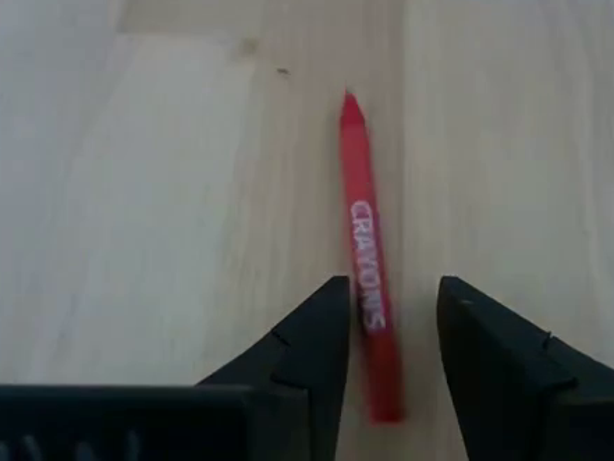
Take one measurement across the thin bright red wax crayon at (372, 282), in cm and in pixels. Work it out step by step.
Real span ≈ 8.9 cm
Endpoints: (351, 93), (388, 421)
Span in pixels = √((388 - 351)² + (421 - 93)²) = 330 px
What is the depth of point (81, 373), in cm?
10.8
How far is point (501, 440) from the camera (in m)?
0.066
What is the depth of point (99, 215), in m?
0.123
